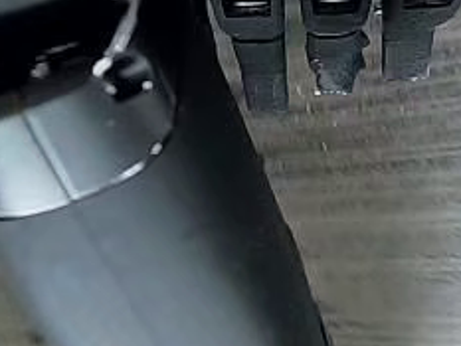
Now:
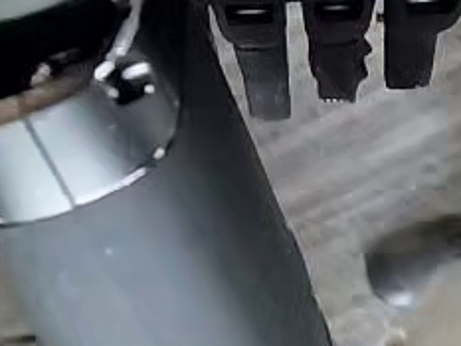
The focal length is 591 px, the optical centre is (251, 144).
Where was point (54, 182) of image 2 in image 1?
moved
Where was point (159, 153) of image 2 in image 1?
moved
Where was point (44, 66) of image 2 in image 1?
on the gripper
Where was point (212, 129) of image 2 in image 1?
on the gripper
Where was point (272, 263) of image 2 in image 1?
on the gripper
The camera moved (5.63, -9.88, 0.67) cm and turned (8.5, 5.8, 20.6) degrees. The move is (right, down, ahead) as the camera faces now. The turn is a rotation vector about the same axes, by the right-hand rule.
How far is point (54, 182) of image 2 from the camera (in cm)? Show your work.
Match in image 1: it moved, so can't triangulate
Depth ≈ 6.2 cm
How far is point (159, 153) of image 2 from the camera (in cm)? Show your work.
Match in image 1: it moved, so can't triangulate
Depth ≈ 6.5 cm
